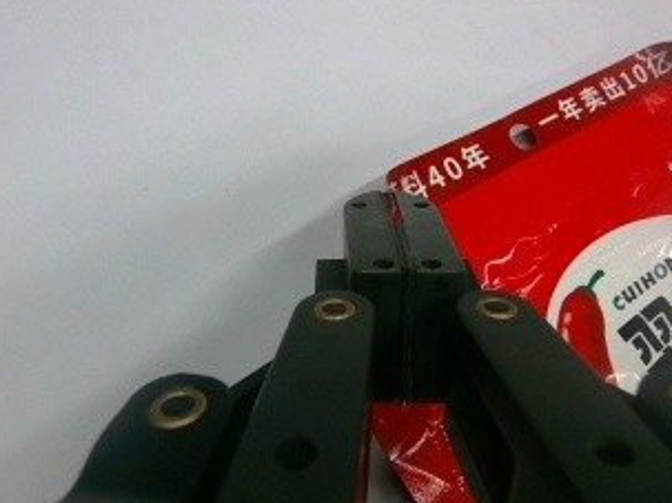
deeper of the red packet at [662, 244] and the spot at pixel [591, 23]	the spot at pixel [591, 23]
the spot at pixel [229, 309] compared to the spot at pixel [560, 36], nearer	the spot at pixel [229, 309]
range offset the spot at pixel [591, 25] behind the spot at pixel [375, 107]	2.4 cm
